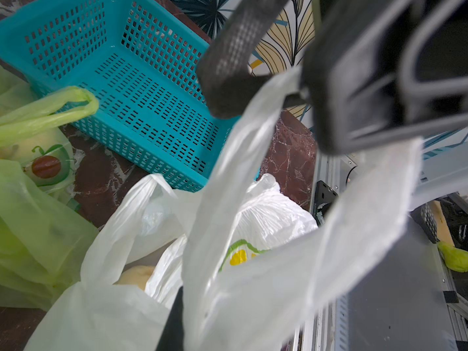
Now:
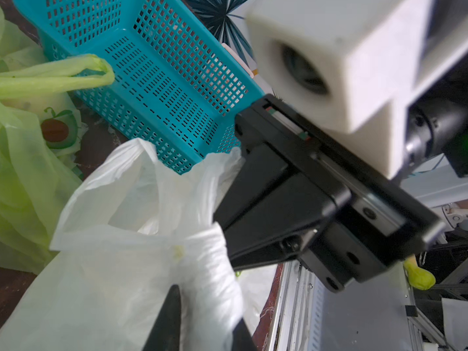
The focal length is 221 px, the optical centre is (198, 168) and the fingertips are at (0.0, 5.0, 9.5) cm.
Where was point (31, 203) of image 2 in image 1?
[26, 248]
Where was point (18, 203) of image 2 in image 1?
[13, 249]
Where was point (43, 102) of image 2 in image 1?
[31, 142]
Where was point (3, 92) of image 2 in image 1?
out of view
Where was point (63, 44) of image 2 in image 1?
[43, 80]
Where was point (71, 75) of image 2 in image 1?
[51, 113]
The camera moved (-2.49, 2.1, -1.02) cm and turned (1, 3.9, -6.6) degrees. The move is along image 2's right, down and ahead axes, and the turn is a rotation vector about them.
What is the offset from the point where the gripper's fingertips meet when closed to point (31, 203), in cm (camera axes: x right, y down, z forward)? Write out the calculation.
Same point in image 1: (26, 248)
Lens distortion: small
Corrected for the turn = (26, 248) rotated by (-1, -3.9, 6.6) degrees = (-10, 235)
Parallax in x = -10 − 31 = -41 px
Pixels from centre = -10 − 198 = -208 px
Depth = (focal length × move right − pixels from centre × move ahead) / parallax = (221 × (-2.49) − (-208) × (-1.02)) / (-41) = (-550.29 − 212.16) / (-41) = -762.45 / (-41) = 18.6 cm
Right of the camera ≈ -14.1 cm
Down from the camera ≈ 2.8 cm
Offset = (right, down, depth) − fingertips = (-14.1, 2.8, 18.6) − (0.0, 5.0, 9.5) = (-14.1, -2.2, 9.1) cm
If I closed now, would that point be between the fingertips? no
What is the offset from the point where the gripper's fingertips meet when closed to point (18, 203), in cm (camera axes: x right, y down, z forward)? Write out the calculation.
Same point in image 1: (13, 249)
Lens distortion: small
Corrected for the turn = (13, 249) rotated by (-1, -3.9, 6.6) degrees = (-25, 234)
Parallax in x = -25 − 18 = -43 px
Pixels from centre = -25 − 198 = -223 px
Depth = (focal length × move right − pixels from centre × move ahead) / parallax = (221 × (-2.49) − (-223) × (-1.02)) / (-43) = (-550.29 − 227.46) / (-43) = -777.75 / (-43) = 18.1 cm
Right of the camera ≈ -14.8 cm
Down from the camera ≈ 2.7 cm
Offset = (right, down, depth) − fingertips = (-14.8, 2.7, 18.1) − (0.0, 5.0, 9.5) = (-14.8, -2.3, 8.6) cm
If I closed now, would that point be between the fingertips? no
